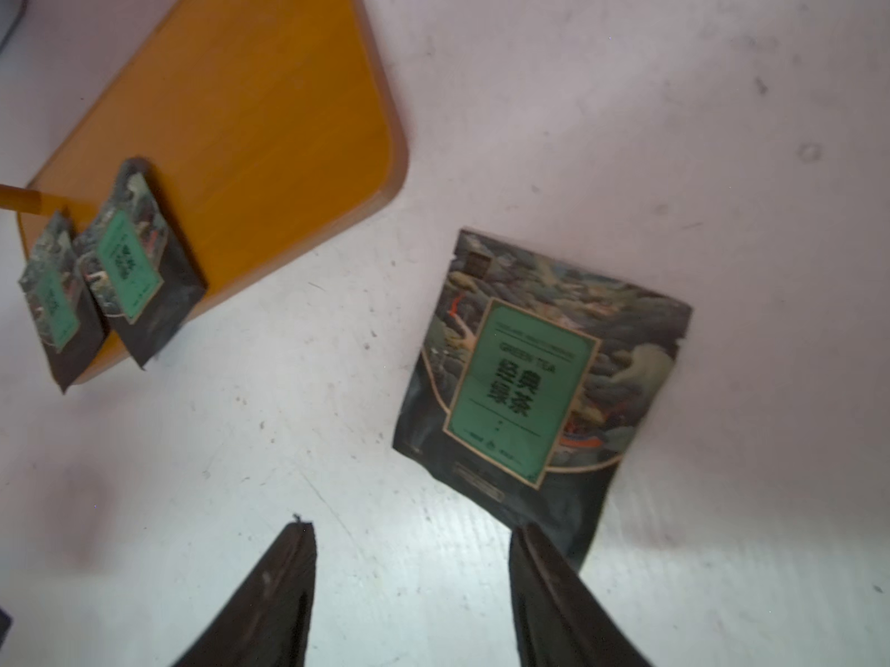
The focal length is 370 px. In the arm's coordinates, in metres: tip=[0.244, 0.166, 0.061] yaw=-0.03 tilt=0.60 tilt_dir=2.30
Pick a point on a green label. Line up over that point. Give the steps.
Green label: at (531, 357)
Going straight down, the gripper lands at: (474, 477)
Offset right in the picture ~ 0.019 m
Offset up in the picture ~ 0.042 m
Picture right, in the arm's axes = (cos(yaw), sin(yaw)) = (cos(-0.03), sin(-0.03)) = (1.000, -0.030)
Picture up, in the arm's axes = (-sin(yaw), cos(yaw)) = (0.030, 1.000)
Move = offset right * picture right + offset up * picture up = 0.019 * (1.000, -0.030) + 0.042 * (0.030, 1.000) = (0.020, 0.041) m
Goal = tip + move = (0.244, 0.166) + (0.020, 0.041) = (0.264, 0.207) m
Length of the move = sqrt(0.020**2 + 0.041**2) = 0.046 m
Lined up before moving (within 0.02 m)? 0.046 >= 0.02, so no
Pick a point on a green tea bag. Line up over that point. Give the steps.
Green tea bag: at (71, 329)
Going straight down, the gripper lands at: (474, 477)
Offset right in the picture ~ -0.265 m
Offset up in the picture ~ 0.044 m
Picture right, in the arm's axes = (cos(yaw), sin(yaw)) = (cos(-0.03), sin(-0.03)) = (1.000, -0.030)
Picture up, in the arm's axes = (-sin(yaw), cos(yaw)) = (0.030, 1.000)
Move = offset right * picture right + offset up * picture up = -0.265 * (1.000, -0.030) + 0.044 * (0.030, 1.000) = (-0.264, 0.052) m
Goal = tip + move = (0.244, 0.166) + (-0.264, 0.052) = (-0.020, 0.218) m
Length of the move = sqrt((-0.264)**2 + 0.052**2) = 0.269 m
Lined up before moving (within 0.02 m)? 0.269 >= 0.02, so no
